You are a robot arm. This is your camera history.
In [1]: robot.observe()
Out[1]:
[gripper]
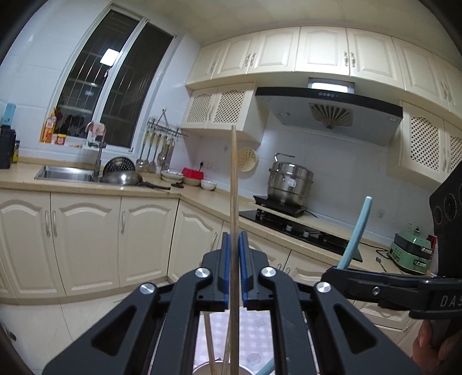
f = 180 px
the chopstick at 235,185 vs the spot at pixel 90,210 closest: chopstick at 235,185
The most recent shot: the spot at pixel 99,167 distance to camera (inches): 41
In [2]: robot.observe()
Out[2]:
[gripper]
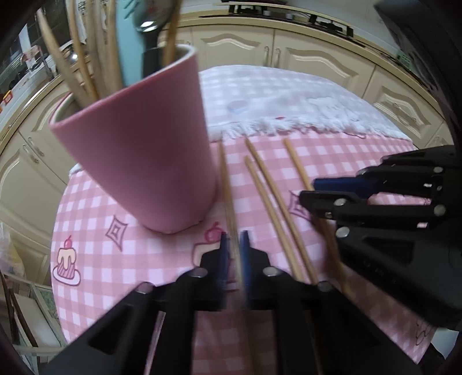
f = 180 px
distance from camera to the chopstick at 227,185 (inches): 6
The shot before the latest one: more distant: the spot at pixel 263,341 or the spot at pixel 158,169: spot at pixel 158,169
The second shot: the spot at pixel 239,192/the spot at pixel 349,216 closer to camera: spot at pixel 349,216
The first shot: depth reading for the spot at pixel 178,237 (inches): 48
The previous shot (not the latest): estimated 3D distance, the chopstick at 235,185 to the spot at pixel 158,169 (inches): 65
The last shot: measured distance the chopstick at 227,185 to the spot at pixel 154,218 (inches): 3
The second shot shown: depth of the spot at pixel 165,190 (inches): 3
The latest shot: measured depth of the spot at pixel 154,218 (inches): 4
